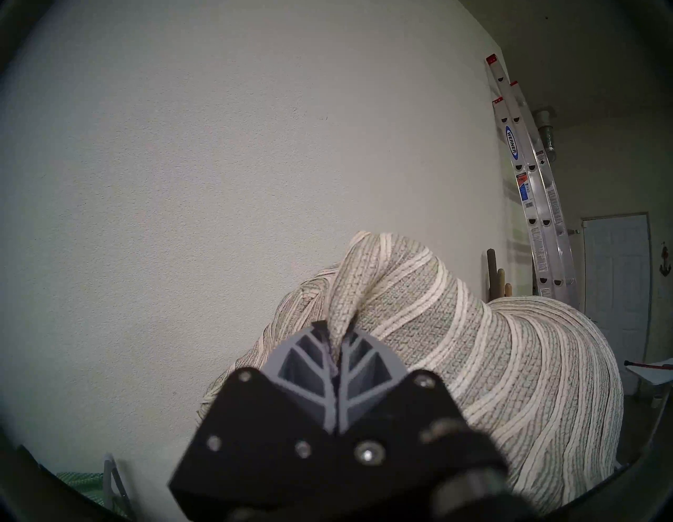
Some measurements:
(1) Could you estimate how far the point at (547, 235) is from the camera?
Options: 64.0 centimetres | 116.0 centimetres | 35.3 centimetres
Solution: 116.0 centimetres
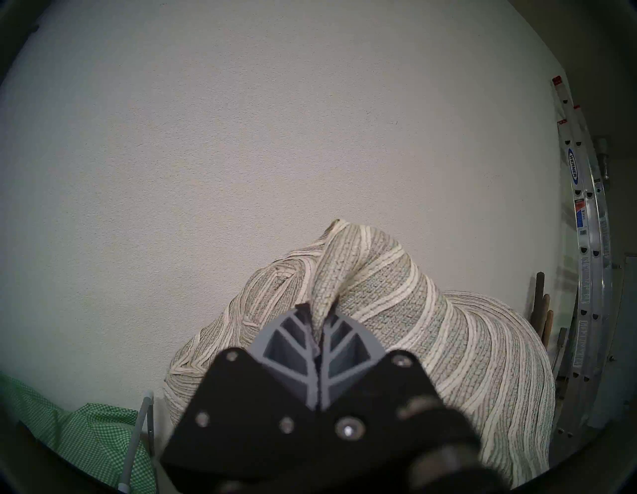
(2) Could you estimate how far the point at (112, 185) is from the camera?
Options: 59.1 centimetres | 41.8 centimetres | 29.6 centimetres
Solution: 41.8 centimetres
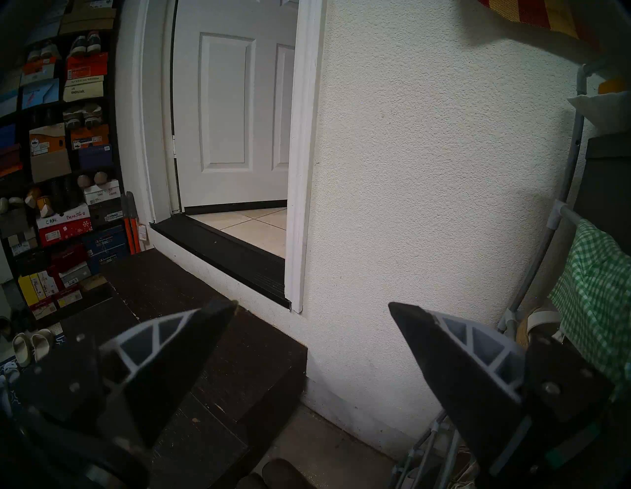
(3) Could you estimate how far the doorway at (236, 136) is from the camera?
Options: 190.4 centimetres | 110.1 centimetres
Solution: 110.1 centimetres
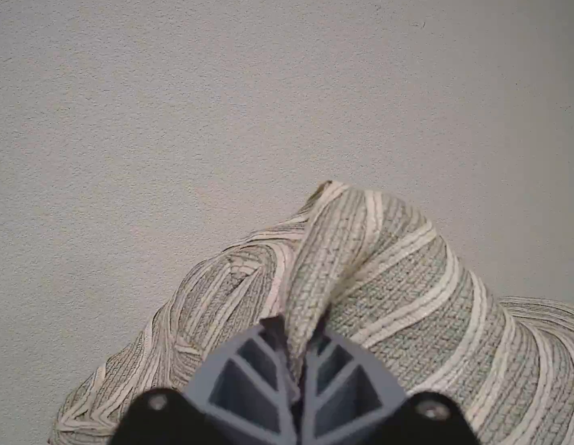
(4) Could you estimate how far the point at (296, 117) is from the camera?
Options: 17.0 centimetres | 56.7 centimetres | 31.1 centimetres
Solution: 56.7 centimetres
